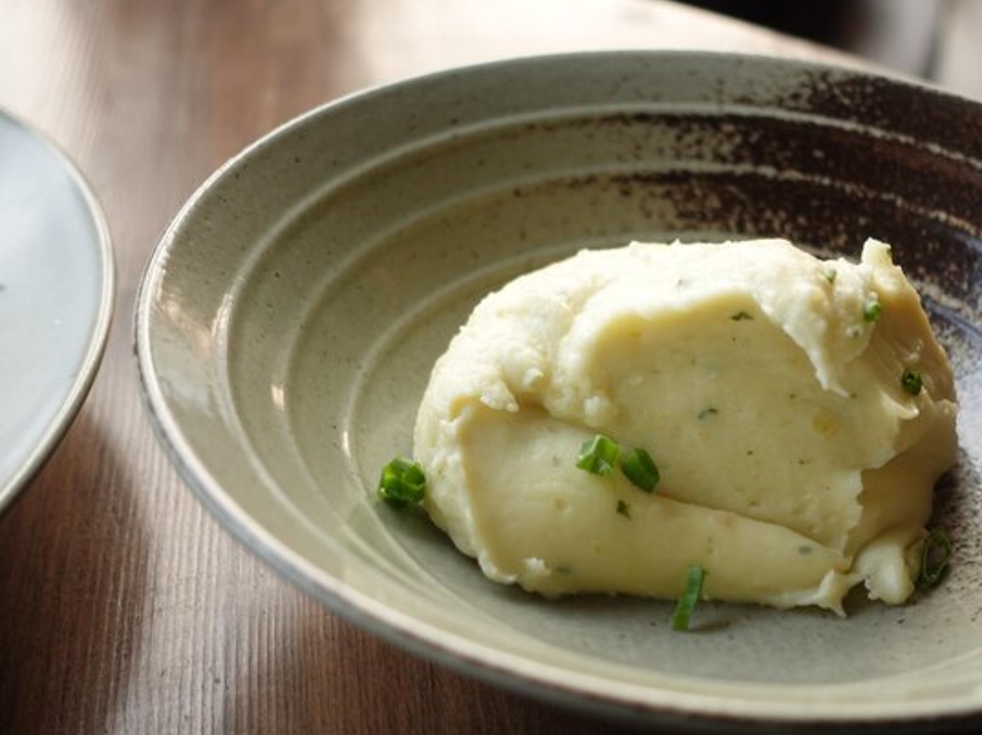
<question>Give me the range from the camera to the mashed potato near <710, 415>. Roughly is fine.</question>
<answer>34 centimetres.</answer>
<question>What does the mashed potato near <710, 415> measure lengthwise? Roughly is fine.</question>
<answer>10 centimetres.</answer>
